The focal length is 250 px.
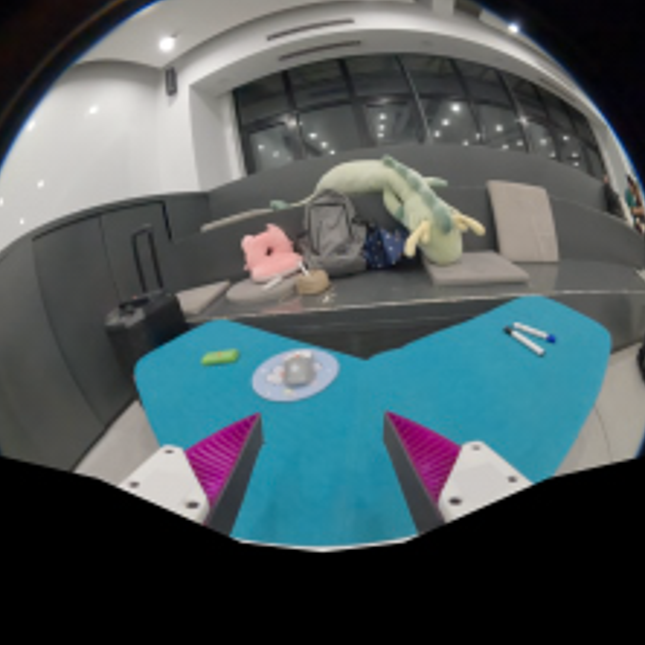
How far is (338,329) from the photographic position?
0.929 m

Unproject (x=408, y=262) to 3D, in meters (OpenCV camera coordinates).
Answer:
(0.468, -0.325, 1.310)

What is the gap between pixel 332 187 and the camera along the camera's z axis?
137.6 centimetres

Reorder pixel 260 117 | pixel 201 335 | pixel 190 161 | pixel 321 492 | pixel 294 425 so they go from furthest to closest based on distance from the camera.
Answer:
pixel 260 117 > pixel 190 161 > pixel 201 335 > pixel 294 425 > pixel 321 492

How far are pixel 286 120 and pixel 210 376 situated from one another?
9.664ft

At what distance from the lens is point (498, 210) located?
1023mm

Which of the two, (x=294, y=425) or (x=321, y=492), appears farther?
(x=294, y=425)

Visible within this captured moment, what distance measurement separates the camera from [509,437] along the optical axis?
0.927ft

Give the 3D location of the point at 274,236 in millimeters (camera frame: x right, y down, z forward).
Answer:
(-270, -483, 1361)

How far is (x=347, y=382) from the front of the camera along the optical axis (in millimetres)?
515

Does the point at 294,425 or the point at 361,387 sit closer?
the point at 294,425

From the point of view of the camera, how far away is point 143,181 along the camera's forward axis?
1813 millimetres

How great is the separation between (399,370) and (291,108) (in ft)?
10.098

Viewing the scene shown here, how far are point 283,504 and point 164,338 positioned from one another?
0.891m

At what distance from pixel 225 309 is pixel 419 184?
42.43 inches

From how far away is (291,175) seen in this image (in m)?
1.764

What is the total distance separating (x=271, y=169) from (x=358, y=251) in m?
1.220

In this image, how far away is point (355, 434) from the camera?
381 millimetres

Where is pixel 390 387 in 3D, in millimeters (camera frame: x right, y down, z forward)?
(132, 126, 468)

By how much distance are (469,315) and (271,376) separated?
68.7 centimetres

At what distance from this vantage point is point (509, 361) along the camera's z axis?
0.440m

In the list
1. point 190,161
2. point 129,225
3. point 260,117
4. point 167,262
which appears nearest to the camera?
point 129,225

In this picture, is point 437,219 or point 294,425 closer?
point 294,425
